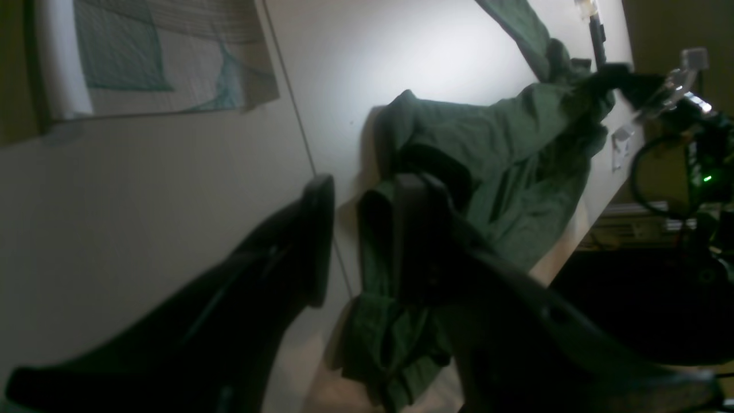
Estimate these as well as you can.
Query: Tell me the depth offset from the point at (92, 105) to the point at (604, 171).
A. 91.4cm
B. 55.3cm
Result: B
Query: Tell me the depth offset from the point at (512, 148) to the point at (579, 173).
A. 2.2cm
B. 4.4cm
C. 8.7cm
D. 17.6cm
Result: D
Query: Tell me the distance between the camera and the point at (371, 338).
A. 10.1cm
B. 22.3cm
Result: B
